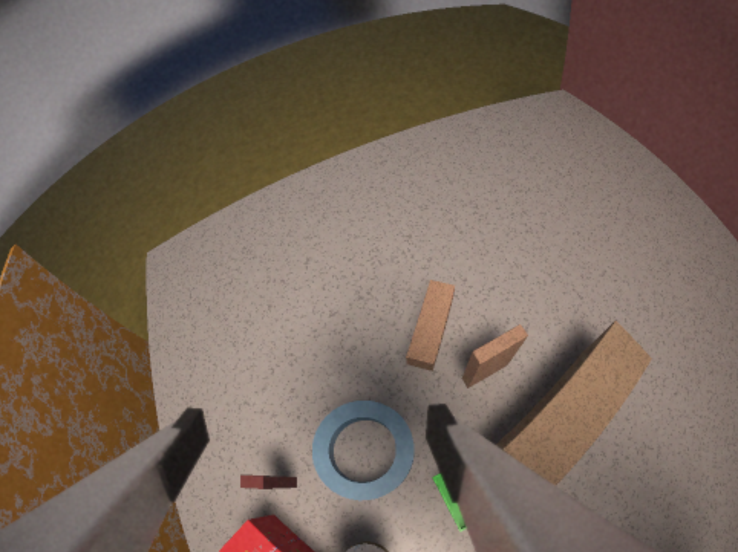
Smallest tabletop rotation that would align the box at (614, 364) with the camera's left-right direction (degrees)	37
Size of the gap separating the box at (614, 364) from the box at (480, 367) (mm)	62
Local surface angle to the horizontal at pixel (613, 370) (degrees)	0
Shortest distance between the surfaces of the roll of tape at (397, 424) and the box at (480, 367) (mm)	86
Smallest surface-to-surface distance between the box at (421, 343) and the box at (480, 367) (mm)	37
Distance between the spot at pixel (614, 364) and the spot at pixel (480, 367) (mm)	148
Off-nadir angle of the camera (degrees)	35
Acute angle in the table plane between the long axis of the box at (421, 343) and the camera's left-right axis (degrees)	70
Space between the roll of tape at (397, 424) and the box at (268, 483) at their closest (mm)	32
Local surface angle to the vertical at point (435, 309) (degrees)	90
